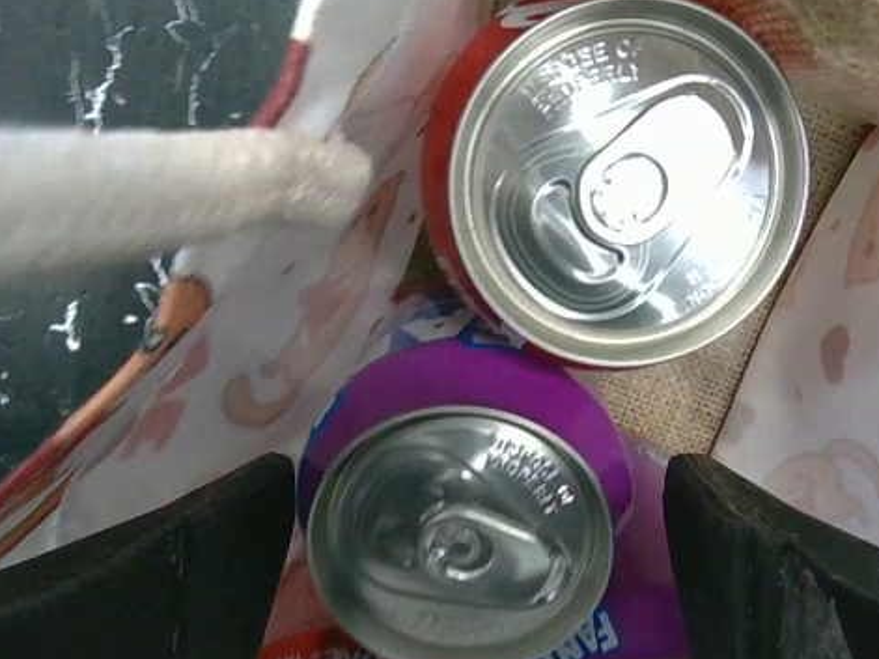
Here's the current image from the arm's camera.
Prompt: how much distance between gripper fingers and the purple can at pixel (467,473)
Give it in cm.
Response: 2.6 cm

